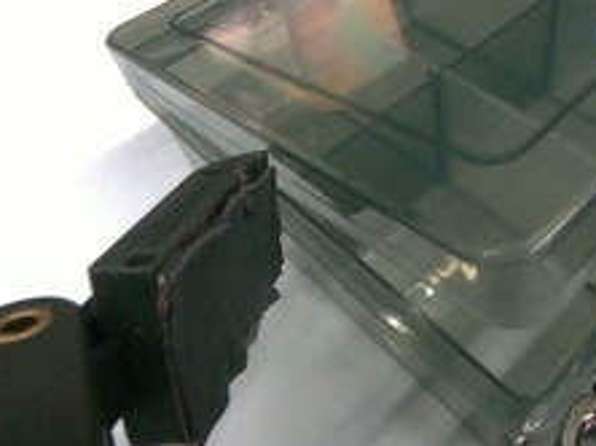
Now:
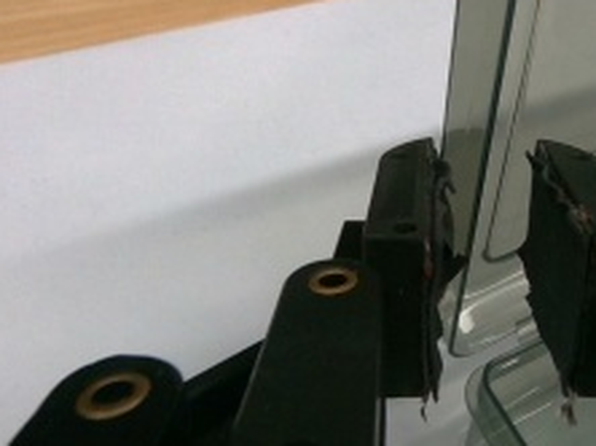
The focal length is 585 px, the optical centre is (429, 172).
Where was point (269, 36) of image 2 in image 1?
out of view
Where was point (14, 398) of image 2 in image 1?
out of view
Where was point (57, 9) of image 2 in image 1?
out of view
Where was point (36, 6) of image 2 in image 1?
out of view
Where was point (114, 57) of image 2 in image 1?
out of view
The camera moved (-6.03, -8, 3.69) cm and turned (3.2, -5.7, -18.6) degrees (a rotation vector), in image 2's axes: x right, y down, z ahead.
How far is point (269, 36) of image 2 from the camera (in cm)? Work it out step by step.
In image 1: out of view, so can't triangulate
Estimated depth ≈ 25.4 cm
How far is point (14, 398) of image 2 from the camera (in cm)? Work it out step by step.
In image 1: out of view, so can't triangulate
Estimated depth ≈ 14.3 cm
